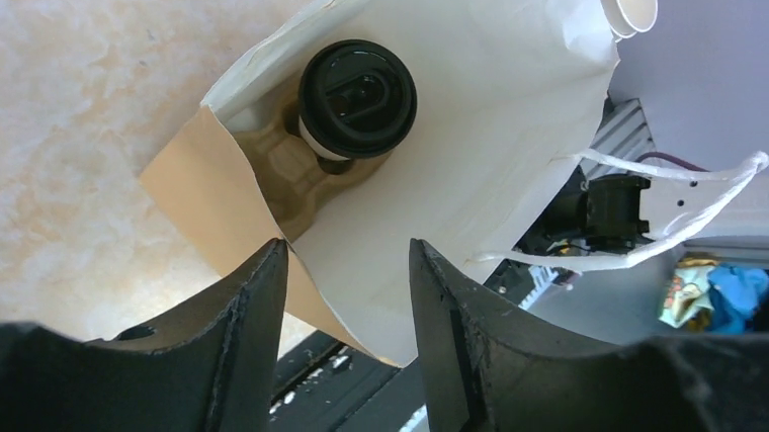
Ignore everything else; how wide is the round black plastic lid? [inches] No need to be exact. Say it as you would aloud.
Three inches

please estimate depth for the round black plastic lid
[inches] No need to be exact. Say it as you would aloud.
Twelve inches

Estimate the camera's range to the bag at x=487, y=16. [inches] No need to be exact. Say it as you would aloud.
Eleven inches

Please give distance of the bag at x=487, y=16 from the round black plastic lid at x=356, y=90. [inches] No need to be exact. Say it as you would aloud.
Four inches

